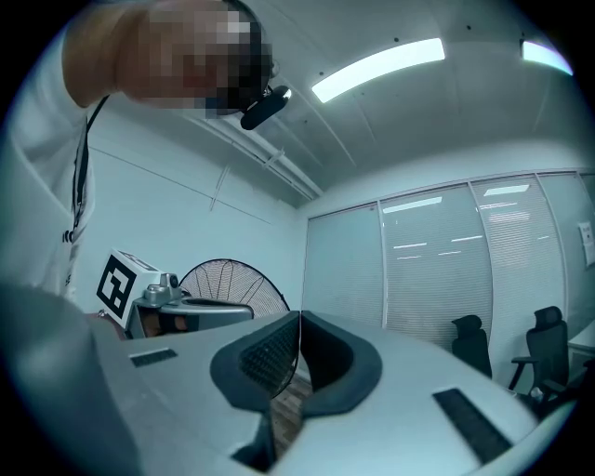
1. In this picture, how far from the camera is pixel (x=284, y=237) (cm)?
~220.4 cm
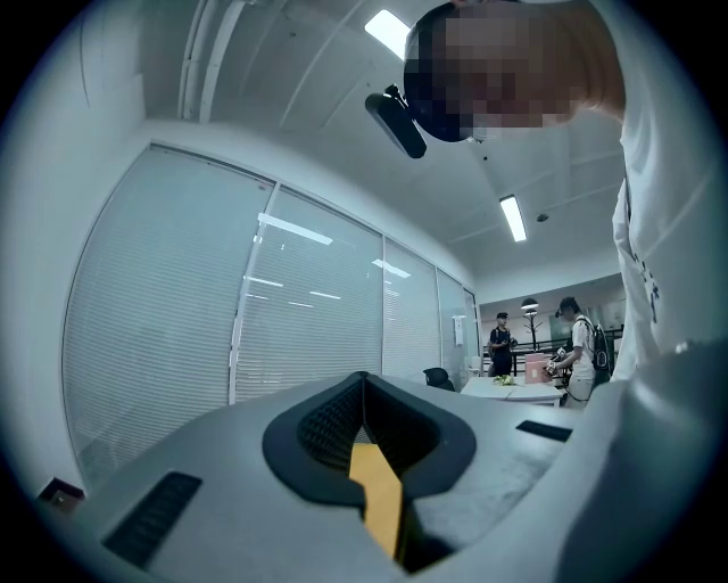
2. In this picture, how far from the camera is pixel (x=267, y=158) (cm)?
~109.2 cm
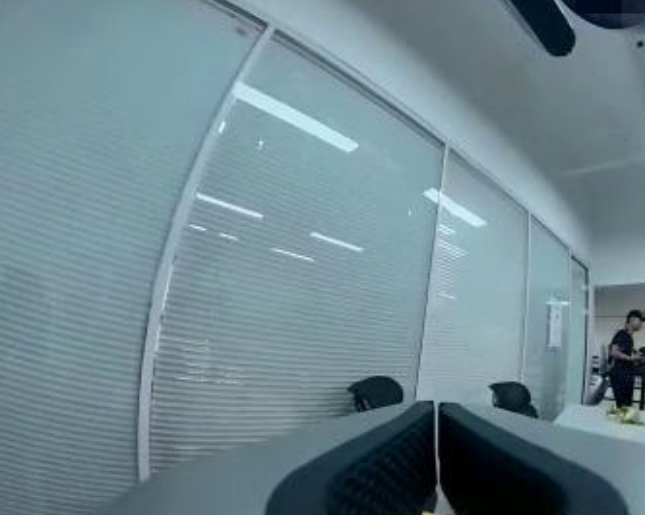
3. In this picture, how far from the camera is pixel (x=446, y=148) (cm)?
~156.2 cm
